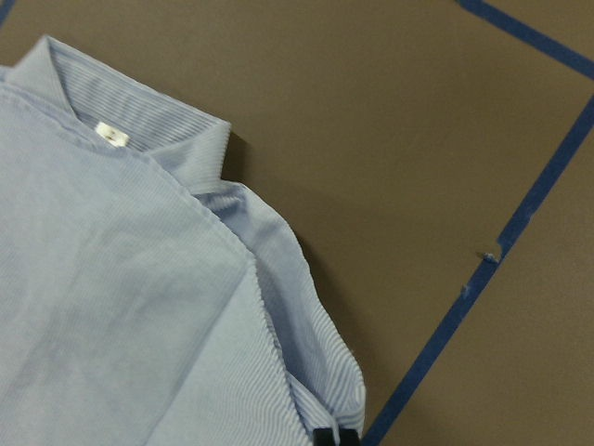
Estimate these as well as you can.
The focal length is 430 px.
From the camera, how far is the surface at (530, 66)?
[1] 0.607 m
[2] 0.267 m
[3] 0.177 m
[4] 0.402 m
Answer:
[2] 0.267 m
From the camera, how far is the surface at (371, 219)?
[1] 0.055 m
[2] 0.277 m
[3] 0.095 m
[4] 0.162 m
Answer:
[2] 0.277 m
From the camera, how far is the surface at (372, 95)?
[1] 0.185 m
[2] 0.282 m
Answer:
[2] 0.282 m
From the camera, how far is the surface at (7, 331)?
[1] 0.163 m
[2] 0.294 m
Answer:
[2] 0.294 m
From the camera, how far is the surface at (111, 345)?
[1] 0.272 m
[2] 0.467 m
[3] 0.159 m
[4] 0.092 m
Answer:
[1] 0.272 m
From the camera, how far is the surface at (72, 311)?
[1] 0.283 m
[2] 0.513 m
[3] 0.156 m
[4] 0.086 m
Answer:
[1] 0.283 m
